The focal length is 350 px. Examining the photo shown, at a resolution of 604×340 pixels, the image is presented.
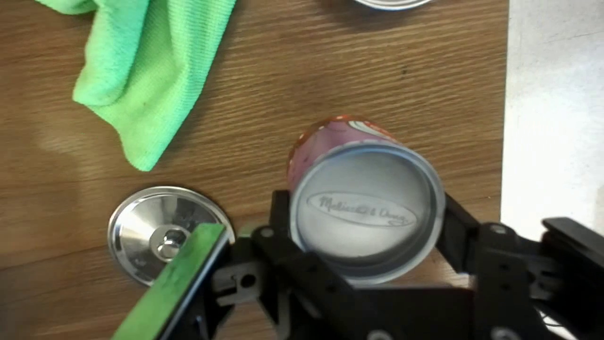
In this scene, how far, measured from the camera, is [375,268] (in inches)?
6.31

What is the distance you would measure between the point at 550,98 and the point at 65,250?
1.078m

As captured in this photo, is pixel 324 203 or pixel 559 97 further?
pixel 559 97

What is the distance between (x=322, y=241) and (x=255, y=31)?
142 millimetres

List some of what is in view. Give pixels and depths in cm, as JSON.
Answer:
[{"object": "tabletop", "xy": [438, 89], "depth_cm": 23.7}]

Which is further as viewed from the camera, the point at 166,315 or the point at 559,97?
the point at 559,97

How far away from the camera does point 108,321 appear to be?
30.0 centimetres

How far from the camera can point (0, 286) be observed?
0.931ft

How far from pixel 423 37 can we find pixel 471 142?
0.083m

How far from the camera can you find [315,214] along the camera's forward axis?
15.5cm

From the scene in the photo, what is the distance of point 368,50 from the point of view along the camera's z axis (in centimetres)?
22.7

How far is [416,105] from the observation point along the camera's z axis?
9.47 inches

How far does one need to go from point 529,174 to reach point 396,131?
3.043 ft

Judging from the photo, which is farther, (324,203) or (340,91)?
(340,91)

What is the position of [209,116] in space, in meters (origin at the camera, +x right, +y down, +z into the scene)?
(-0.065, -0.038, 0.240)

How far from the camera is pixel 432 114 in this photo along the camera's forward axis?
0.243 meters

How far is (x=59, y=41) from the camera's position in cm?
21.9

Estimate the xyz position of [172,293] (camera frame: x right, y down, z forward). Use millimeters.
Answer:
(-34, 32, 90)
